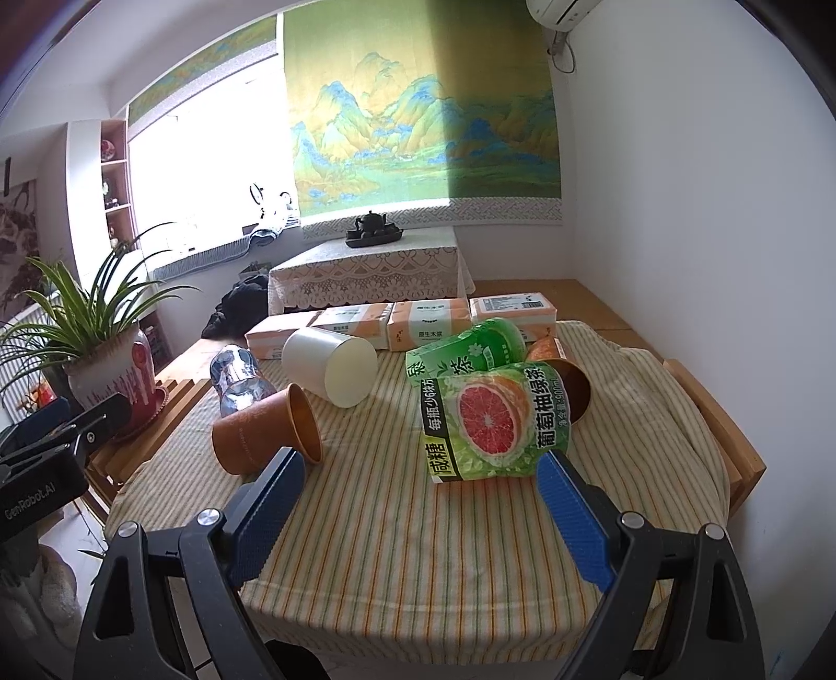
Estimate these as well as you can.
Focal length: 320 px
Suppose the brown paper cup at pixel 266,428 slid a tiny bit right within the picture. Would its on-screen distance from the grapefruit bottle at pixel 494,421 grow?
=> no
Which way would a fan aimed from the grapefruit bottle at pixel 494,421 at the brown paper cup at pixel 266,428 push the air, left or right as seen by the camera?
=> left
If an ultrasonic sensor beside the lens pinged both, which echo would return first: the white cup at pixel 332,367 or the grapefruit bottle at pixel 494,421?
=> the grapefruit bottle
